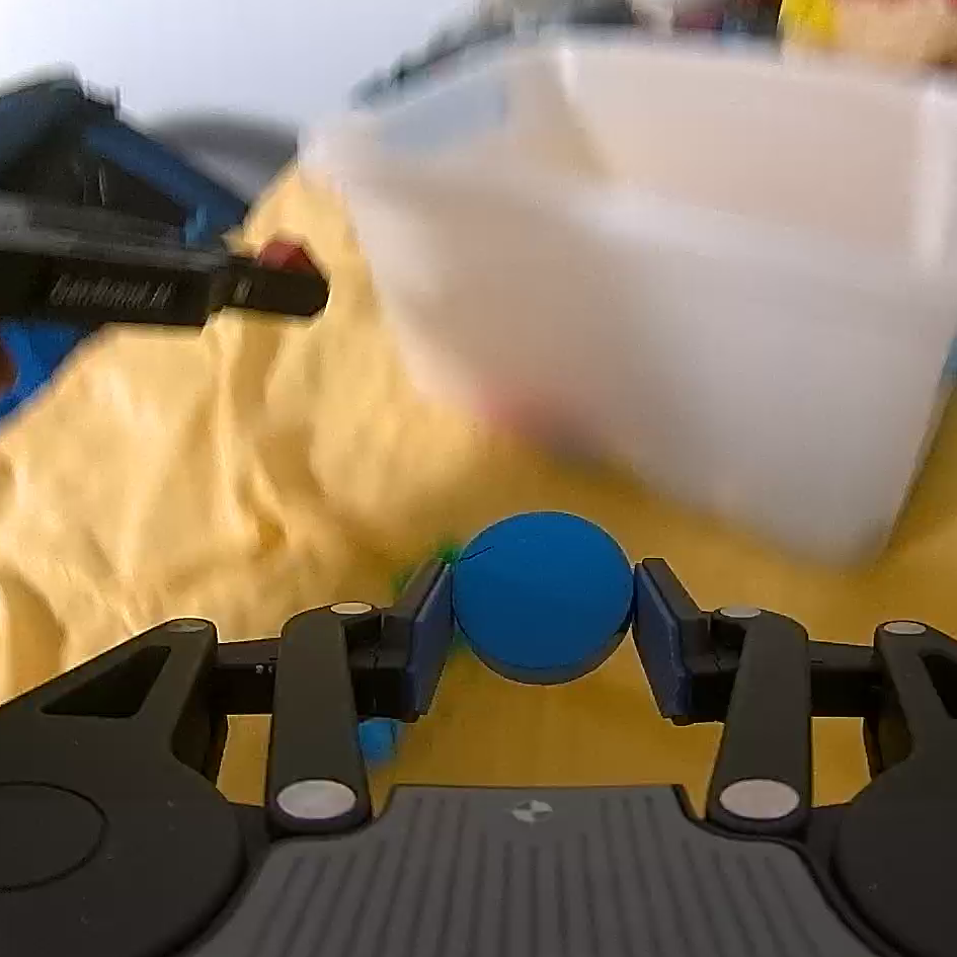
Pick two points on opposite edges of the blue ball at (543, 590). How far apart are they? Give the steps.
Actual size: about 3.0 cm
Endpoints: (540, 513), (547, 684)
Size in the image = sqrt((547 - 540)^2 + (684 - 513)^2) = 171 px
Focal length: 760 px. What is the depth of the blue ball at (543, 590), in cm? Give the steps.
Distance = focal length * actual size / size in the image = 760 * 3.0 / 171 = 13.3 cm
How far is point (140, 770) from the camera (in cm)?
5.5
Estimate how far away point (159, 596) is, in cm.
28.7
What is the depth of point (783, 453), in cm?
24.0
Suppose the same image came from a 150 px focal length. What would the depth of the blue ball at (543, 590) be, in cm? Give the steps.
Distance = focal length * actual size / size in the image = 150 * 3.0 / 171 = 2.6 cm
